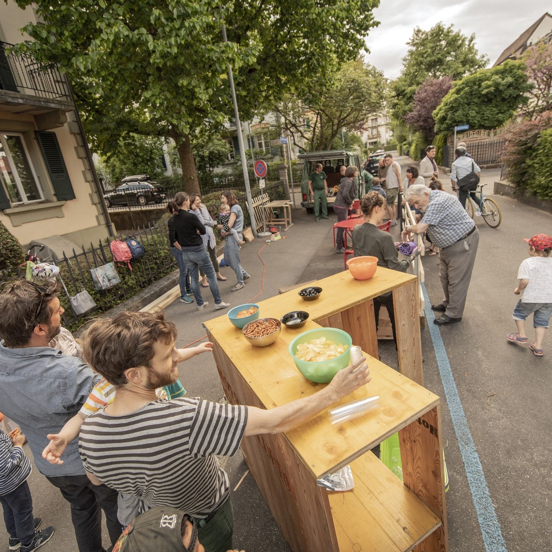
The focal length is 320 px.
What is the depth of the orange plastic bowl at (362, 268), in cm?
310.4
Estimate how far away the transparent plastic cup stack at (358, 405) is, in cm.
155.4
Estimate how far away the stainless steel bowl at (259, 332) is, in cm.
219.1
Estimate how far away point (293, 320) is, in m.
2.424
